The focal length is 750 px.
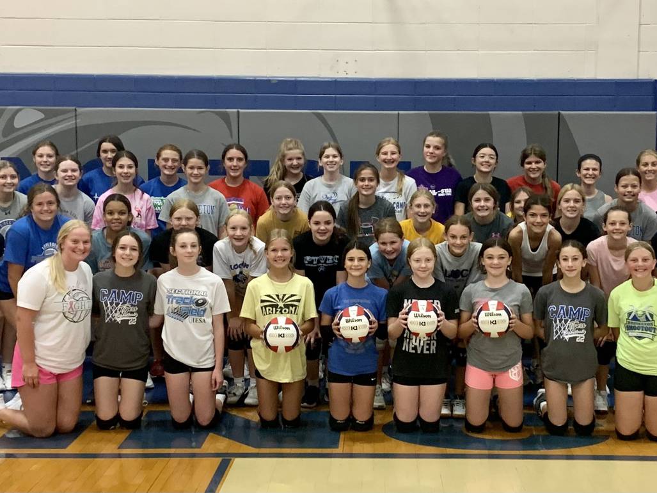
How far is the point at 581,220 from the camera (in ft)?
17.9

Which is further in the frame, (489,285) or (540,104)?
(540,104)

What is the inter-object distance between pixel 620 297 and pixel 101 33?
17.4ft

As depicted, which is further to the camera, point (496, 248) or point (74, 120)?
point (74, 120)

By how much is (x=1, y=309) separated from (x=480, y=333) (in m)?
3.50

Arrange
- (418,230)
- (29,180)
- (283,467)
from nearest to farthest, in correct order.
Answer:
(283,467)
(418,230)
(29,180)

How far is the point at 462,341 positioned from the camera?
500 cm

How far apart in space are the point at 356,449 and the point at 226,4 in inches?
180

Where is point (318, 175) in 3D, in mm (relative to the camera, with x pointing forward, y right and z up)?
(7099, -96, 677)

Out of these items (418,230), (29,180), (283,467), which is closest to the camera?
(283,467)

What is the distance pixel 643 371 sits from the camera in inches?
183

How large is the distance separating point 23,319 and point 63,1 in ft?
12.5

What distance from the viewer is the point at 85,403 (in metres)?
5.47

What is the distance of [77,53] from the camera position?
23.7 feet

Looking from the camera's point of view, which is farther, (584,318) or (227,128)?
(227,128)

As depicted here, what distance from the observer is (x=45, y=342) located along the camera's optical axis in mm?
4759

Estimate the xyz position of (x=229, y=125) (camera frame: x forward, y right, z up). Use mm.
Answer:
(6976, -914, 1127)

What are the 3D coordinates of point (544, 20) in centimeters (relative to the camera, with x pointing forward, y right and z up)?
(711, 207, 216)

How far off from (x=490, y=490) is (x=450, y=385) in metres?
1.48

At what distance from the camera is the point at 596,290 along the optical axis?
4.82 m

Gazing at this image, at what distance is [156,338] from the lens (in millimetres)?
5582

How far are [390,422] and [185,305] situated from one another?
5.19 ft

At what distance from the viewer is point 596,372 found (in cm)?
500
